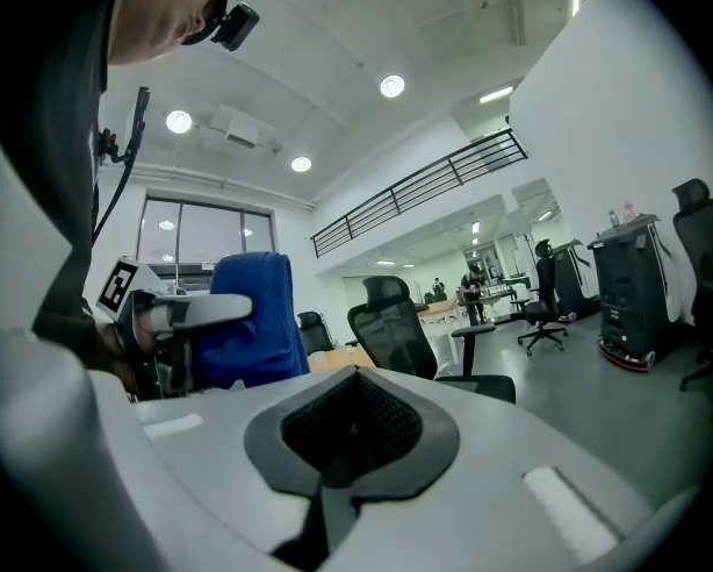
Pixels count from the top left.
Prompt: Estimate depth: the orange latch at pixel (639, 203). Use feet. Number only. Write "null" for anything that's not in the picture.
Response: null

Prompt: Report the depth value at the point at (416, 221). Use feet. Number only.
Response: 12.0

Prompt: So how far away from us is the chair at pixel (394, 327) in this picture, in feet? Number only. Write "null" for anything that's not in the picture.
Response: 3.0

